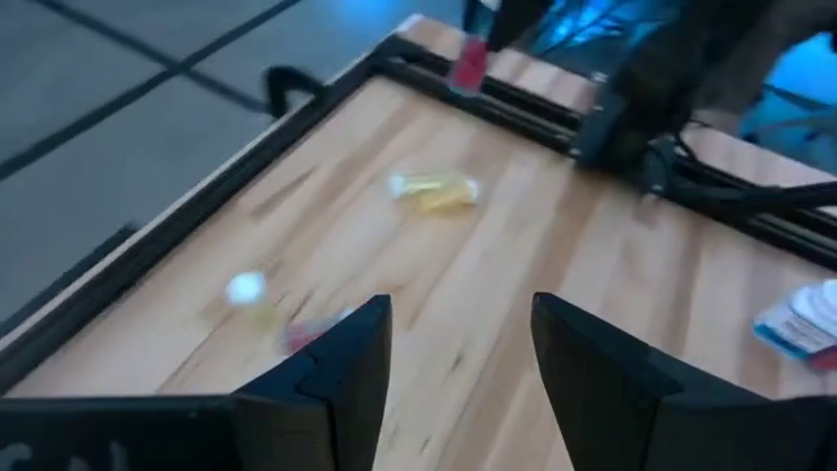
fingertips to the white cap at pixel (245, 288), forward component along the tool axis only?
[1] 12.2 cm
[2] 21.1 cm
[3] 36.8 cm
[2]

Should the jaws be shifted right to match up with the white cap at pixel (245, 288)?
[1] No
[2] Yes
[1]

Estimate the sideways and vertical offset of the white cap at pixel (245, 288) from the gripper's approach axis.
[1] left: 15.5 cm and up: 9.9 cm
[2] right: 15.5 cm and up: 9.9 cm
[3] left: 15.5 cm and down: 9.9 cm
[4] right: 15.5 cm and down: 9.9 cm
[3]

